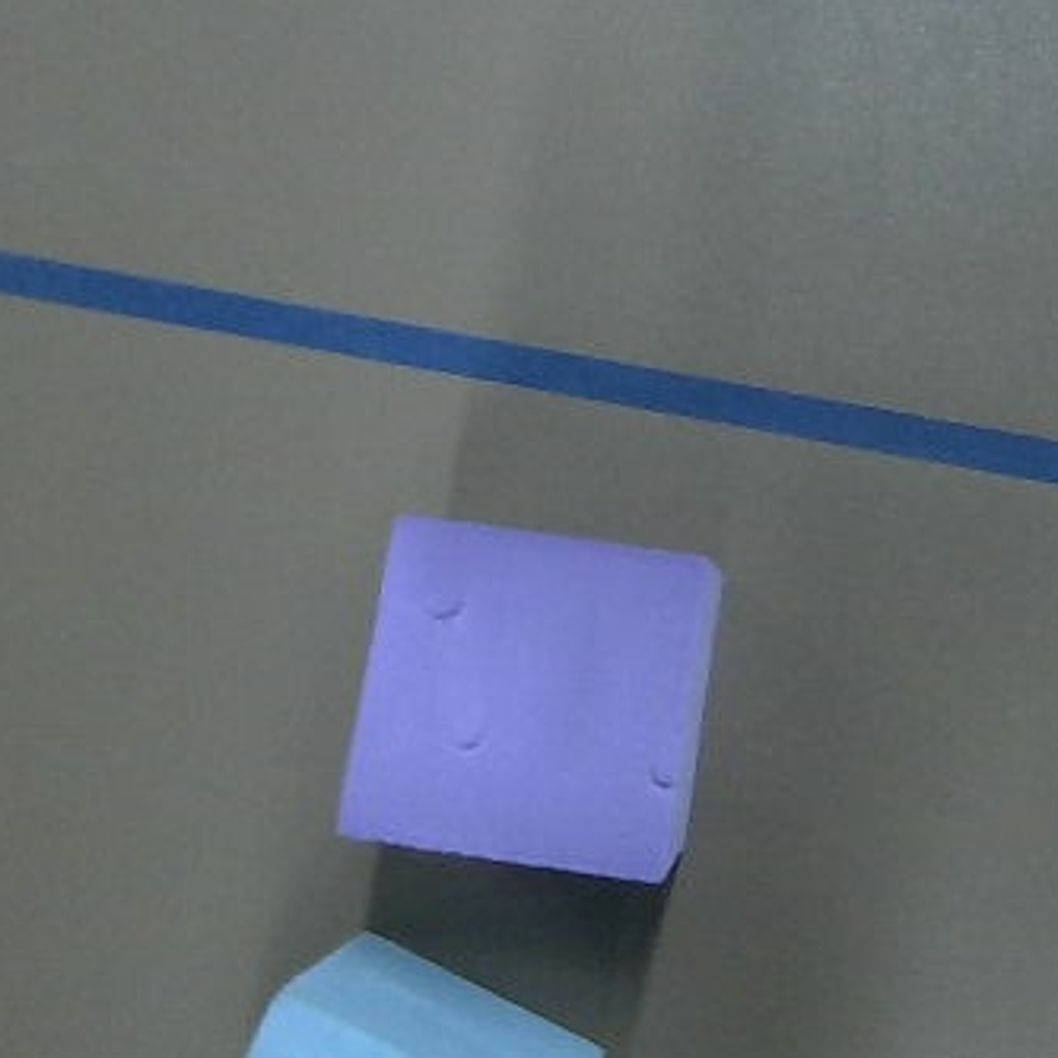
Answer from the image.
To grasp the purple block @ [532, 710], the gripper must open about 6.6 centimeters.
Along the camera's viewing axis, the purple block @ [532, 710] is 28.6 centimeters out.
